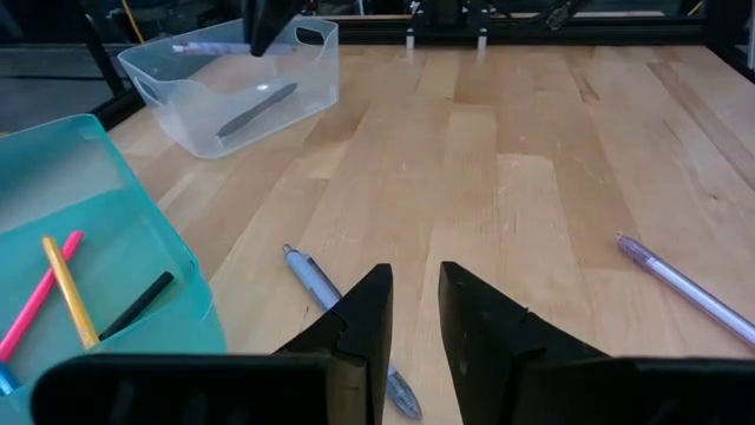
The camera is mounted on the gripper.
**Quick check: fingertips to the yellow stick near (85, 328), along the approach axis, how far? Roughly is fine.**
That'd be 8 cm.

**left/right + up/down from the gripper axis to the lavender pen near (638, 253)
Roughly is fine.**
You'd move 15 cm right and 5 cm down.

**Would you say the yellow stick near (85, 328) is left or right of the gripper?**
Looks like left.

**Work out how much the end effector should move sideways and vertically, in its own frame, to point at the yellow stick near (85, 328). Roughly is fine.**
Move 18 cm left and 8 cm down.

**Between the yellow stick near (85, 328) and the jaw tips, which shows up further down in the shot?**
The yellow stick near (85, 328) is further down in the shot.

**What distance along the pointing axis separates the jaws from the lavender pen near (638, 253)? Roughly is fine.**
Around 12 cm forward.

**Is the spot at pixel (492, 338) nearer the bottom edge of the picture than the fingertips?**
Yes.

